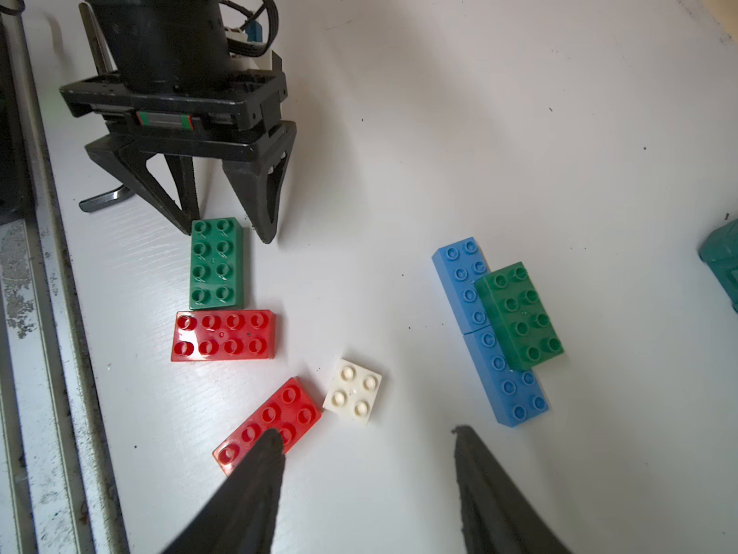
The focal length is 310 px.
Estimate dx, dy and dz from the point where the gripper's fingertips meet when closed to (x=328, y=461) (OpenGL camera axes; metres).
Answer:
(-0.025, -0.069, -0.118)

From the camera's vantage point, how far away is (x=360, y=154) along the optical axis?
0.28 m

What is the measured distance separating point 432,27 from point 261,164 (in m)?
0.28

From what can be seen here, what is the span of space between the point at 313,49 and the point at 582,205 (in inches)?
11.52

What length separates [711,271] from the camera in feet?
0.94

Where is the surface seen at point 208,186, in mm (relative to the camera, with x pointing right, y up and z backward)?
(-137, 72, -259)

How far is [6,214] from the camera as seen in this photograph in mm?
232

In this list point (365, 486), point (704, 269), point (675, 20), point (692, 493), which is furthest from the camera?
point (675, 20)

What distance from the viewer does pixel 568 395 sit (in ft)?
0.80

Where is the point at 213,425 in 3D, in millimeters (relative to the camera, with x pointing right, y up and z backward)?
(-108, -95, -211)

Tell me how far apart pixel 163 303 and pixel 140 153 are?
0.10m

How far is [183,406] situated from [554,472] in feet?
0.88

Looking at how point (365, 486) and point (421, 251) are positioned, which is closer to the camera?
point (365, 486)

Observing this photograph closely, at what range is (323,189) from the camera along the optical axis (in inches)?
10.45

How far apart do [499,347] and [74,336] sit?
1.026 ft

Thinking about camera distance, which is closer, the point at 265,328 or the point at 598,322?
the point at 265,328

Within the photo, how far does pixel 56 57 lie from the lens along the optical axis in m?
0.28

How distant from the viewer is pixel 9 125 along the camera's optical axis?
251 mm

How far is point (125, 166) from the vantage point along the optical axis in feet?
0.58

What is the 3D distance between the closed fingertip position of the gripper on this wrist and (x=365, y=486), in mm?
144

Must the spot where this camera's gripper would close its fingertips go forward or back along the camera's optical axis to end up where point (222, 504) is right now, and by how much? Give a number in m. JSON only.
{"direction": "back", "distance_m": 0.030}

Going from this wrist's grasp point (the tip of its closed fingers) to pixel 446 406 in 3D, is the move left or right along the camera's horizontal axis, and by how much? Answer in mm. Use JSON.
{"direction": "right", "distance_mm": 60}

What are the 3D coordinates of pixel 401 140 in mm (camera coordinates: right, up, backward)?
(29, 118, -287)

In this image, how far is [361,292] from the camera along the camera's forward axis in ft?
0.81

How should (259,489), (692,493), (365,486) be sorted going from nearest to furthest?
(259,489) → (365,486) → (692,493)

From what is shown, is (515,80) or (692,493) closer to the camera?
(692,493)

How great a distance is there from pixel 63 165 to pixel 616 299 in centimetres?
48.6
